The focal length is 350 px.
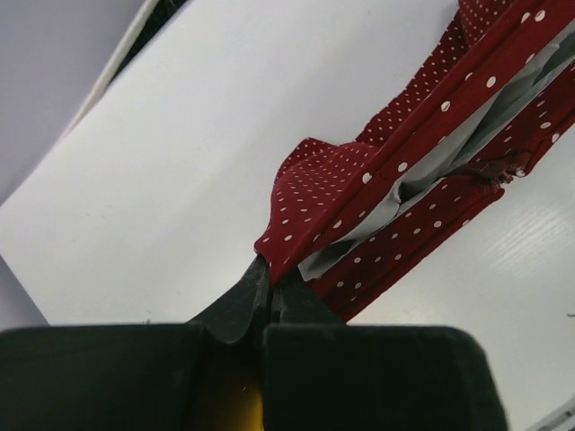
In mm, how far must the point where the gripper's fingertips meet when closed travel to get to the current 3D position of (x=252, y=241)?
329

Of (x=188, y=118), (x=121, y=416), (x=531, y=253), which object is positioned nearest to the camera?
(x=121, y=416)

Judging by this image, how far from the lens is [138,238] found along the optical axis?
0.512m

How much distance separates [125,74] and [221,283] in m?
0.342

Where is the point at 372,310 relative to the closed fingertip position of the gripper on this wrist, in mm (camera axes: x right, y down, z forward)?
(109, 97, 292)

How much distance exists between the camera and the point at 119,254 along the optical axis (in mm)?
519

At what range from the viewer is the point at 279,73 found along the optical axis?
470mm

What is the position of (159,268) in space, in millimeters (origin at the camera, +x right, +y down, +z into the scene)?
(-188, 68, 505)

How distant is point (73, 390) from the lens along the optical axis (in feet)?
0.099

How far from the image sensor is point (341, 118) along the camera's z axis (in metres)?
0.452

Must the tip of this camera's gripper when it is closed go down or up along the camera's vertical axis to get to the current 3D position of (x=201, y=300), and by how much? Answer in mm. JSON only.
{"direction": "down", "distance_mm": 95}

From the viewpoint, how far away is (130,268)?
1.689 feet

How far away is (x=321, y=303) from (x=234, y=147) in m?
0.419

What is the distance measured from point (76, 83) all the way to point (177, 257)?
297 mm

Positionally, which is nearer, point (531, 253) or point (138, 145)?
point (531, 253)

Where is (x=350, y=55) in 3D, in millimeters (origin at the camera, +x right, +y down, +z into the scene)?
(78, -213, 451)

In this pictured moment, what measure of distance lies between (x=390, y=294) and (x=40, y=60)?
54.1cm

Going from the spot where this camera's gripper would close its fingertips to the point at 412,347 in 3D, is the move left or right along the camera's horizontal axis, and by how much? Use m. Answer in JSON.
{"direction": "right", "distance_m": 0.017}

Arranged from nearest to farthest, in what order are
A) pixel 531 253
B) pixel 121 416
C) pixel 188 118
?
pixel 121 416
pixel 531 253
pixel 188 118

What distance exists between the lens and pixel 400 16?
17.29 inches

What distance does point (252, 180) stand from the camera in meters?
0.476

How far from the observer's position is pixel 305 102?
462 millimetres

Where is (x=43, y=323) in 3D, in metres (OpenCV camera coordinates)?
(-0.391, 0.164, 0.551)

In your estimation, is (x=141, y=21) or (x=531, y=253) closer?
(x=531, y=253)

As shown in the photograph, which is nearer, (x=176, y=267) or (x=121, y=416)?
(x=121, y=416)

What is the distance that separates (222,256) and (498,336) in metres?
0.358

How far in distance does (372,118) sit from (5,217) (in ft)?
1.938
